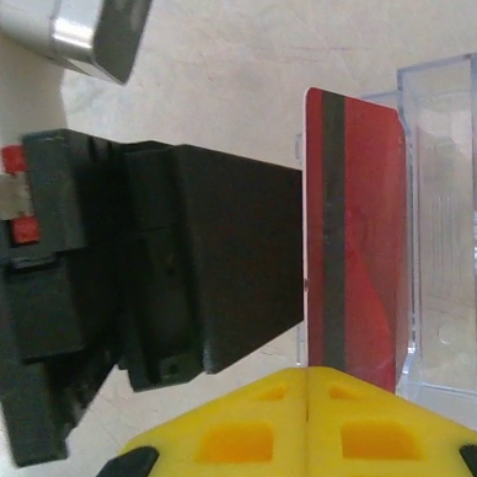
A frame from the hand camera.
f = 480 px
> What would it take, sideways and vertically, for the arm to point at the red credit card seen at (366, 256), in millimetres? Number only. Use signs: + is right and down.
[15, -12]
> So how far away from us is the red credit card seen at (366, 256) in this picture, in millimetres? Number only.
116
